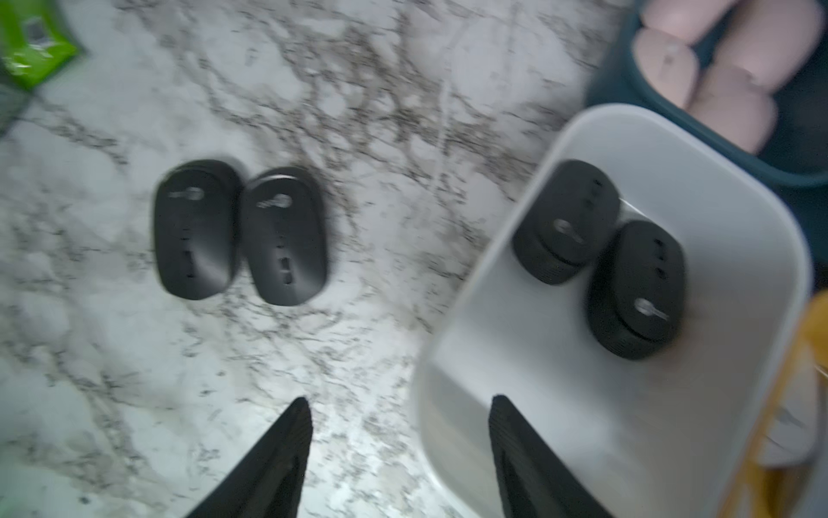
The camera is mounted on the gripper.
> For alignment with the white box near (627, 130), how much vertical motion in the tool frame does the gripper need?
0.069 m up
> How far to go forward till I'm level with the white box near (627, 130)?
0.146 m
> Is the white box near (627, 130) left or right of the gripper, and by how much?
0.148 m to the right
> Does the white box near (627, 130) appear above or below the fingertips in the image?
above
